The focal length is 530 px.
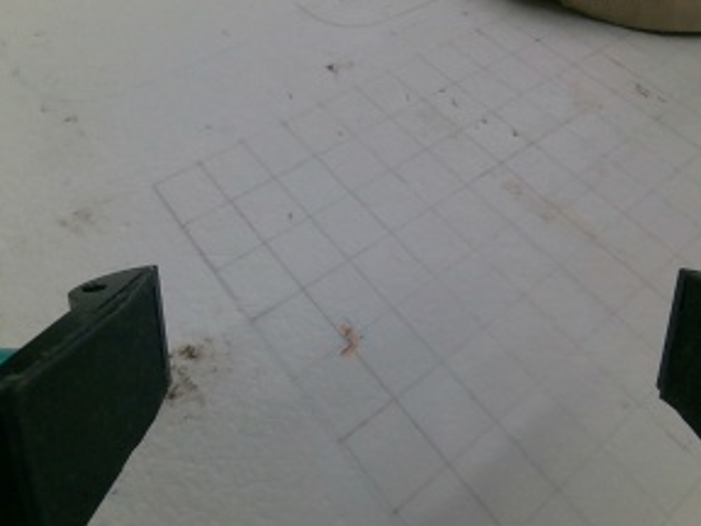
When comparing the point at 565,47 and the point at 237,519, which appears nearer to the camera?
the point at 237,519

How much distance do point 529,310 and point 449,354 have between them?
3.3cm

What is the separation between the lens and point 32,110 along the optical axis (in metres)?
0.220

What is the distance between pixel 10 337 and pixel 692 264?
0.765 feet

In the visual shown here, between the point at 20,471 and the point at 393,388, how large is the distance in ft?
0.374

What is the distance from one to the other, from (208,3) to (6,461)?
0.864 ft

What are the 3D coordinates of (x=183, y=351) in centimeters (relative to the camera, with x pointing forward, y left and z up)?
(16.4, 5.1, -2.7)

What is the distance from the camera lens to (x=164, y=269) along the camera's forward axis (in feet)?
0.591

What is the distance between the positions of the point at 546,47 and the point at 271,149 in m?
0.151

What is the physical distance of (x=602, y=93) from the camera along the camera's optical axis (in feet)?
0.795

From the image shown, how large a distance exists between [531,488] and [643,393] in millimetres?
49

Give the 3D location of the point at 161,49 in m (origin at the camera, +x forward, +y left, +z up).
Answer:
(0.246, 0.088, 0.099)

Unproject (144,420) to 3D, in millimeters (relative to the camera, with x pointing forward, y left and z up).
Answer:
(88, 34, -26)

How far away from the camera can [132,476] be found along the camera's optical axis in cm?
14.3

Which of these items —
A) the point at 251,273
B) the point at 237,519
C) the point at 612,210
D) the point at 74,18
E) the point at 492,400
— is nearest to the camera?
the point at 237,519

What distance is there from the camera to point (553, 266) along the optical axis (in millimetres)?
187

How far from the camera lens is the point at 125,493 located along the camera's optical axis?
0.141m

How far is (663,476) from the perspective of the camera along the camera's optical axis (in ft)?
0.487

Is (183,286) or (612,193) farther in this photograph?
(612,193)

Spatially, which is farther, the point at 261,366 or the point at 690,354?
the point at 261,366

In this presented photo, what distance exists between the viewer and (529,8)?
0.279 meters

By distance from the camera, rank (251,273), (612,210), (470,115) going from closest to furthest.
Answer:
(251,273) → (612,210) → (470,115)

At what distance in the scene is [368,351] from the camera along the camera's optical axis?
166 millimetres
